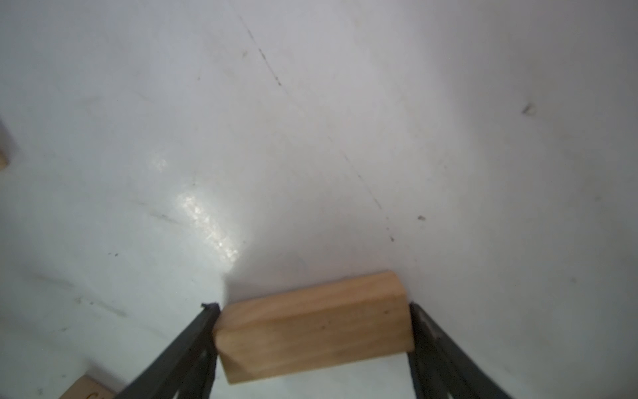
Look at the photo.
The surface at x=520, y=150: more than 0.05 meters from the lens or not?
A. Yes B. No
A.

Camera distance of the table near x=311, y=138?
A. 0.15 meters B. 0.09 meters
B.

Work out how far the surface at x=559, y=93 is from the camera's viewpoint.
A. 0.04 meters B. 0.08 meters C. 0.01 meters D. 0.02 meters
B.

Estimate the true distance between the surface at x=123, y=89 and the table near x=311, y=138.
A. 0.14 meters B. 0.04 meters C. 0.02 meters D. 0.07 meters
D.

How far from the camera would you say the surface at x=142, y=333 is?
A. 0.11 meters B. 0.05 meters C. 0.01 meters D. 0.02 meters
A.

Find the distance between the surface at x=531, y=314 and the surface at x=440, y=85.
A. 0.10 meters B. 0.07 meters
A.

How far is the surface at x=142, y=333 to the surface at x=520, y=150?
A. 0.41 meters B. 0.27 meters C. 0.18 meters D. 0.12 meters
C.

